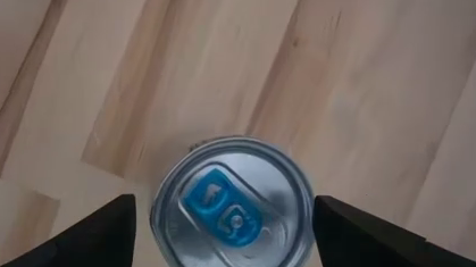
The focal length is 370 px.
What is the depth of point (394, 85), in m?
0.260
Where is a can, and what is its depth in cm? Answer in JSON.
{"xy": [233, 202], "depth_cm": 12.2}
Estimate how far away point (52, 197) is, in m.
0.234
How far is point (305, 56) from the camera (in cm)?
25.0
